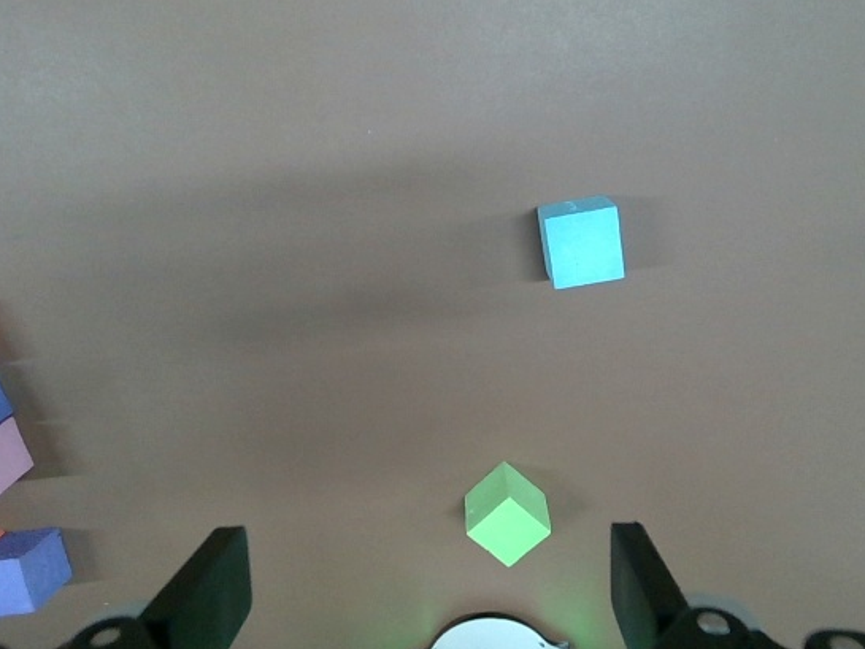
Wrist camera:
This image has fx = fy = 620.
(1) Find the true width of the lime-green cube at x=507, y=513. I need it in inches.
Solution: 3.2in
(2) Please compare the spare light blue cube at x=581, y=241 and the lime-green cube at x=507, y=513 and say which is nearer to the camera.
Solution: the spare light blue cube
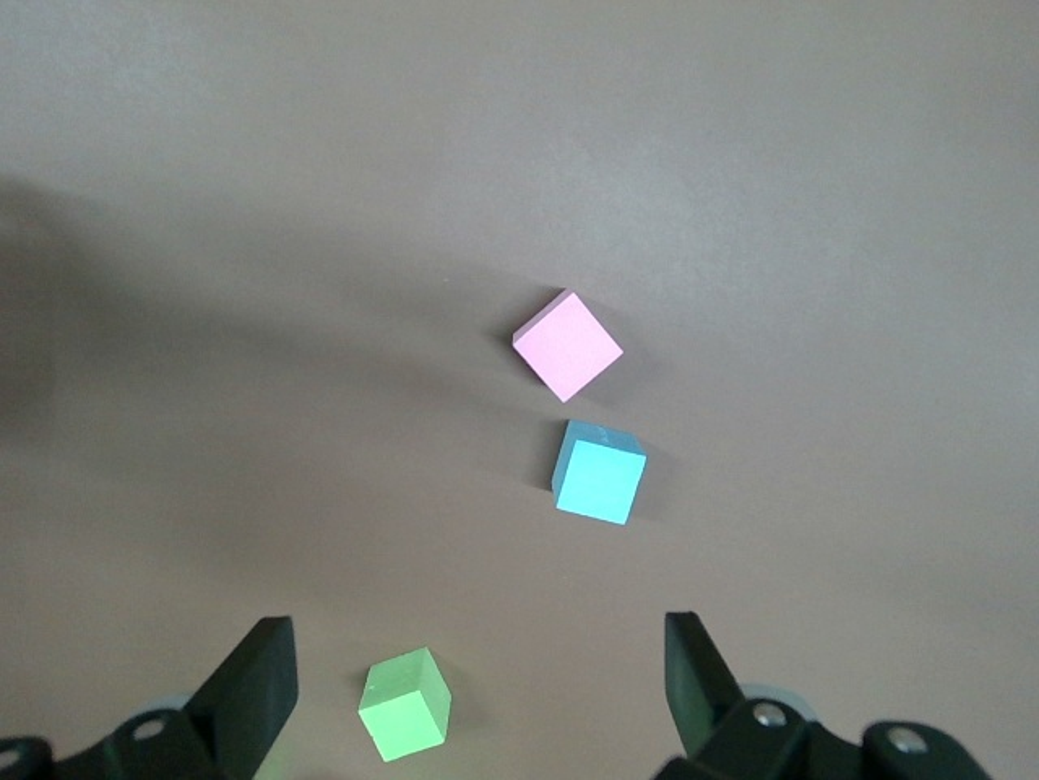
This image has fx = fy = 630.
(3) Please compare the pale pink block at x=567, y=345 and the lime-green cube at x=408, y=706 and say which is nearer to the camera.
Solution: the pale pink block
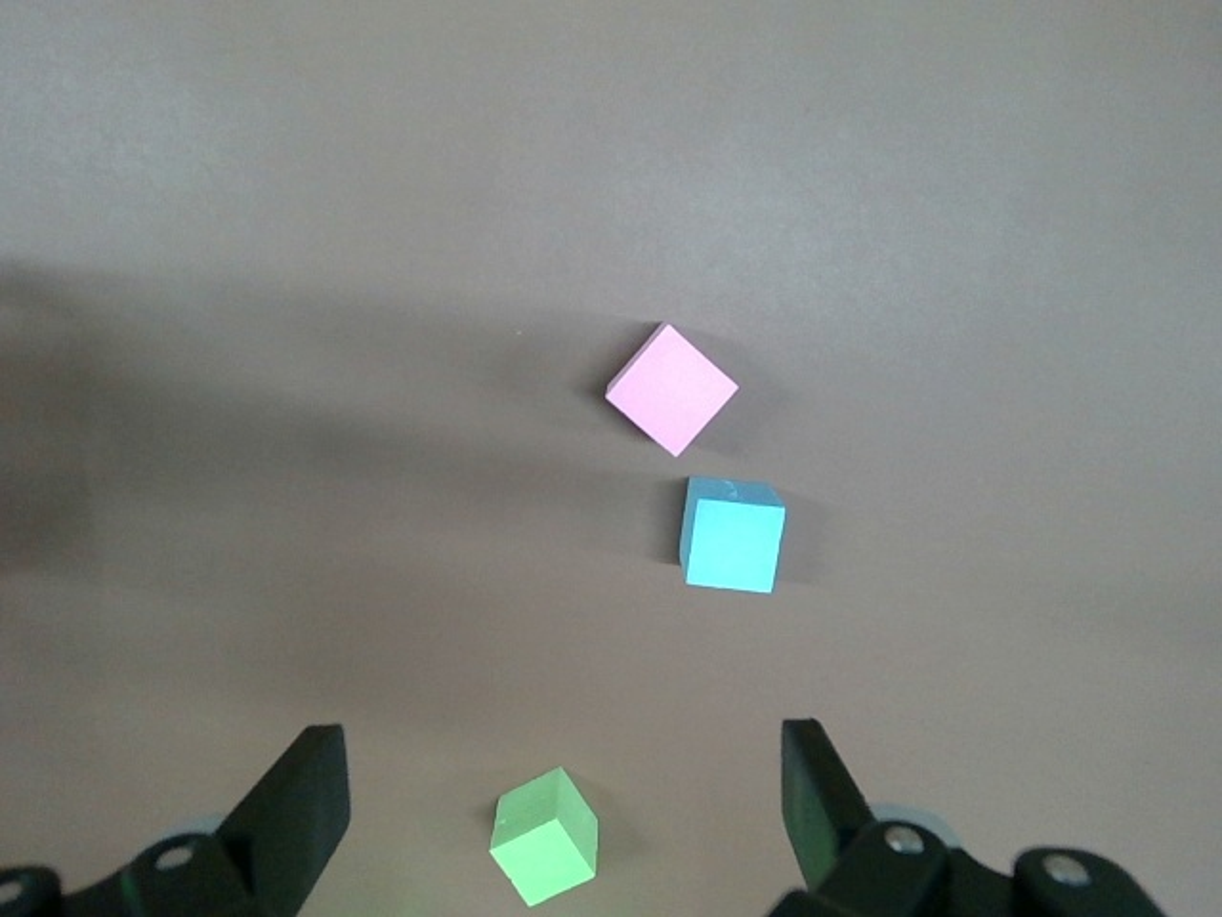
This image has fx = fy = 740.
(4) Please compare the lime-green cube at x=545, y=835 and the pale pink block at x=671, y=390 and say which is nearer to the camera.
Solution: the pale pink block
